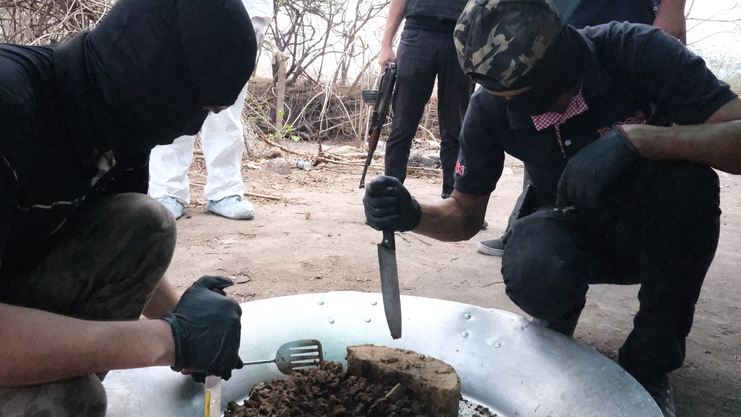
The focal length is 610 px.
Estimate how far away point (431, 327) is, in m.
1.264
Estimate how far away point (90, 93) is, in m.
0.876
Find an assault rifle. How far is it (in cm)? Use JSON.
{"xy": [379, 114], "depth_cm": 258.3}
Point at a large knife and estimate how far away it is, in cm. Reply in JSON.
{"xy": [389, 283], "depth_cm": 116.7}
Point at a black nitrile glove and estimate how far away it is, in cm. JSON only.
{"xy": [206, 330], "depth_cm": 91.5}
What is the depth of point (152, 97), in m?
0.869
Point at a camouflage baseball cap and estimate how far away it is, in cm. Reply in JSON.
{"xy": [514, 26], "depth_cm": 113.4}
